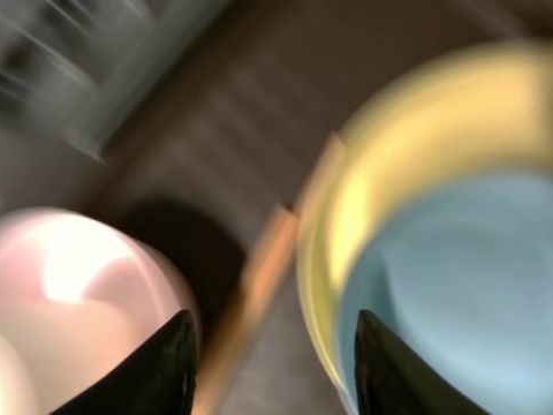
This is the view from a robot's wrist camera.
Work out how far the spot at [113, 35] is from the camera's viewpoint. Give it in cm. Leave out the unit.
15.9

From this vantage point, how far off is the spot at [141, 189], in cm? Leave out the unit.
21.5

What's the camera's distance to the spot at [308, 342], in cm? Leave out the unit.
19.2

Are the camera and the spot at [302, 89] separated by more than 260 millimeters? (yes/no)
no

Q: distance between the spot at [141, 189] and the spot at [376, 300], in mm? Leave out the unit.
142

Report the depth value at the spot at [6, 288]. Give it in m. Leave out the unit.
0.191

